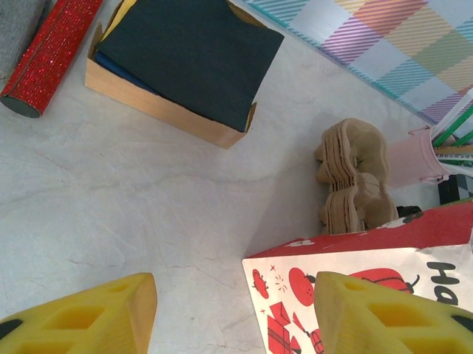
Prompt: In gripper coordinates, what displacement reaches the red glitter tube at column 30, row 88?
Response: 0.207 metres left, 0.026 metres up and 0.237 metres forward

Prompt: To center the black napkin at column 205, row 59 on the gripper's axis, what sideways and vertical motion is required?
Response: 0.037 metres left and 0.044 metres up

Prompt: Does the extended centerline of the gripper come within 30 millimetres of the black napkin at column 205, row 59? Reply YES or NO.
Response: NO

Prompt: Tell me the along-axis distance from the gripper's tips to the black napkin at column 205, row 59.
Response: 0.371 metres

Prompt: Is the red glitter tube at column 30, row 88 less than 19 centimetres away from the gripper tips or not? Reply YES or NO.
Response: NO

